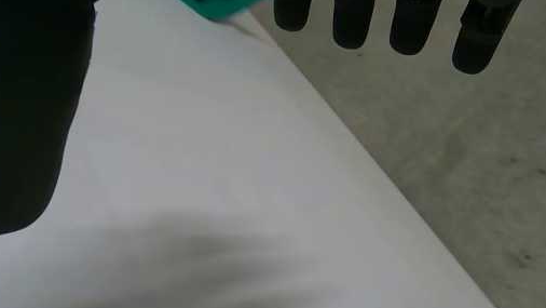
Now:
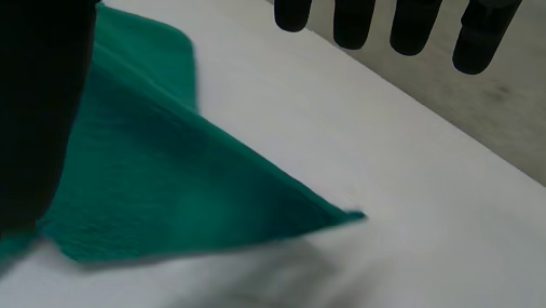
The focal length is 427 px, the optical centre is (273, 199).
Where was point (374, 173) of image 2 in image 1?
[402, 304]
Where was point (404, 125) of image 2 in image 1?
[428, 260]
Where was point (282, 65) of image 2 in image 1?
[330, 160]
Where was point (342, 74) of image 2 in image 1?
[379, 188]
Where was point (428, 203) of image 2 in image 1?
out of view
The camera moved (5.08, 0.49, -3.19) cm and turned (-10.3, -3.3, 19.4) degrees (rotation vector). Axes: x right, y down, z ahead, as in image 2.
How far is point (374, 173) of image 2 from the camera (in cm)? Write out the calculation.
In image 1: (402, 304)
Lens distortion: small
With the camera's turn undone = (402, 304) rotated by (10.3, 3.3, -19.4) degrees = (441, 175)
Disparity in x = 441 - 374 = 67 px
Pixels from centre = 441 - 273 = 168 px
Depth = (focal length * move right - pixels from centre * move ahead) / disparity = (427 * 5.08 - 168 * (-3.19)) / 67 = (2169.16 - (-535.92)) / 67 = 2705.08 / 67 = 40.4 cm
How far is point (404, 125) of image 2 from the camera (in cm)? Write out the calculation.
In image 1: (428, 260)
Lens distortion: small
With the camera's turn undone = (428, 260) rotated by (10.3, 3.3, -19.4) degrees = (455, 124)
Disparity in x = 455 - 404 = 51 px
Pixels from centre = 455 - 273 = 182 px
Depth = (focal length * move right - pixels from centre * move ahead) / disparity = (427 * 5.08 - 182 * (-3.19)) / 51 = (2169.16 - (-580.58)) / 51 = 2749.74 / 51 = 53.9 cm
